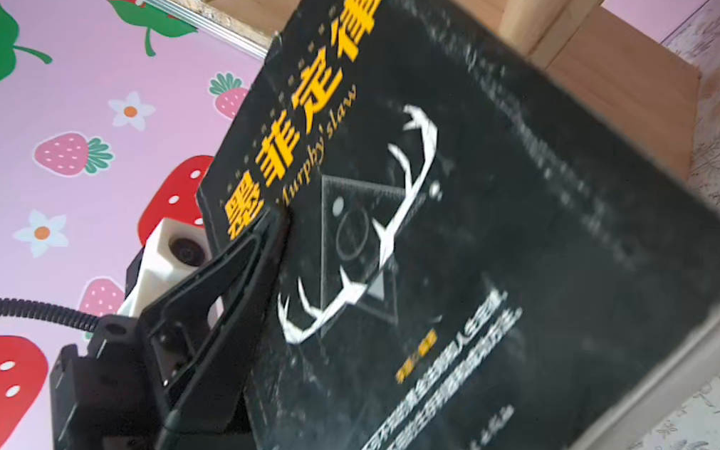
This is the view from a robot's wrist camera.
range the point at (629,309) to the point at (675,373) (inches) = 0.5
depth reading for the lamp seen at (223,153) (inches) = Lamp not found.
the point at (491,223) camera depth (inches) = 4.6
